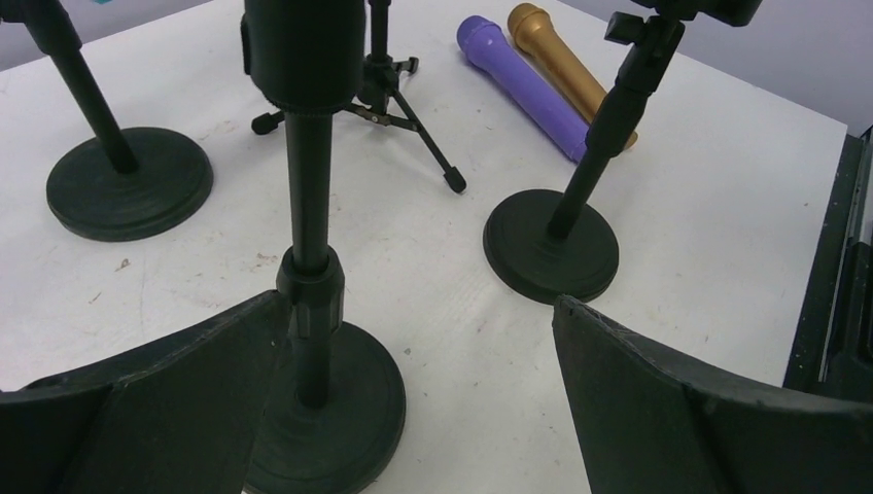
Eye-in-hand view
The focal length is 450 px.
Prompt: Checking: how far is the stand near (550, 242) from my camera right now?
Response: 13.8 inches.

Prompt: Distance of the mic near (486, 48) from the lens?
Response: 19.1 inches.

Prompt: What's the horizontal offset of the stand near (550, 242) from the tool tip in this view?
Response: Right 3.7 inches.

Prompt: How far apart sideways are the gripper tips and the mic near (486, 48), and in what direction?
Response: Right 2.3 inches.

